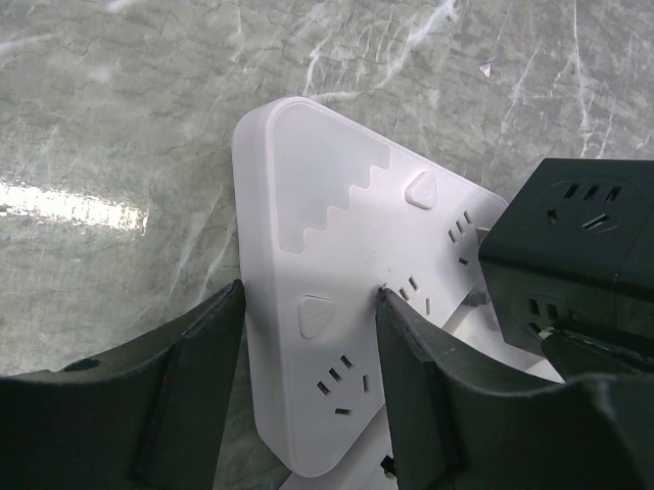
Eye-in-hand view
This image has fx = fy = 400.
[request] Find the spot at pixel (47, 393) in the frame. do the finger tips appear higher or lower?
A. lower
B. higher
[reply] B
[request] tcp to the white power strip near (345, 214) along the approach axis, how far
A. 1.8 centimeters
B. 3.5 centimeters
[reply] A
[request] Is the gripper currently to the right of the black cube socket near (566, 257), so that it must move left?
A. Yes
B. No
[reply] B
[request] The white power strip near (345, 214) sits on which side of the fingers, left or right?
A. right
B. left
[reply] A
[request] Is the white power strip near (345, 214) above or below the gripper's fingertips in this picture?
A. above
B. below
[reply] A
